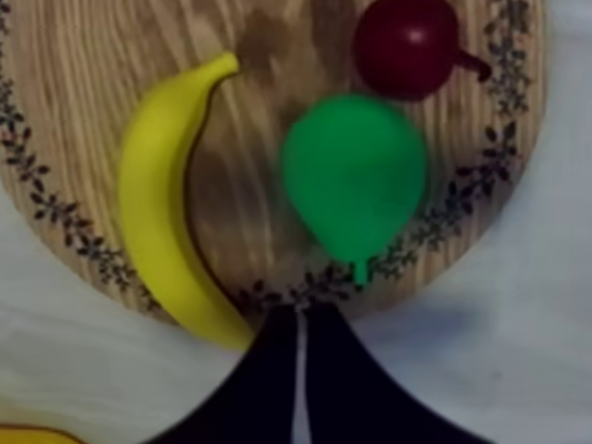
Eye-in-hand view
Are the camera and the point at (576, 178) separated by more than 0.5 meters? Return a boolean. False
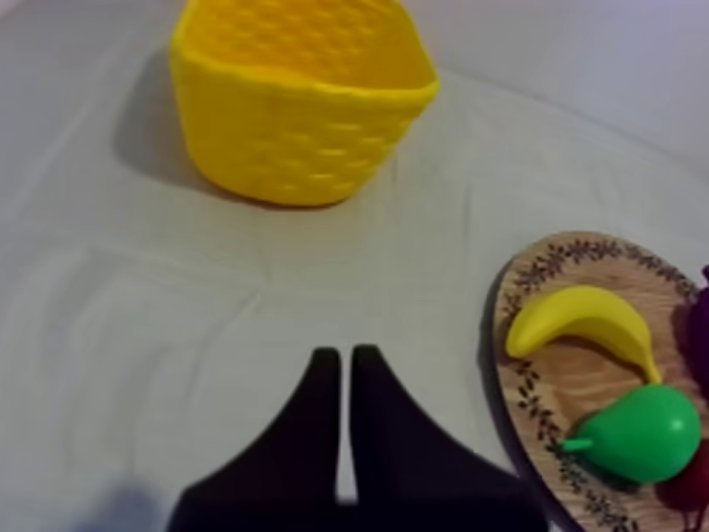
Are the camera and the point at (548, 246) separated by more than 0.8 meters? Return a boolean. False
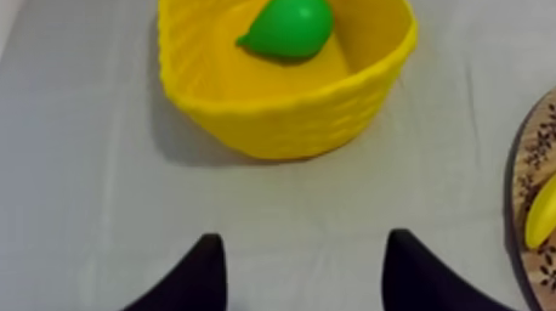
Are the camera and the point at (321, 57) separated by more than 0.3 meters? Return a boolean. True
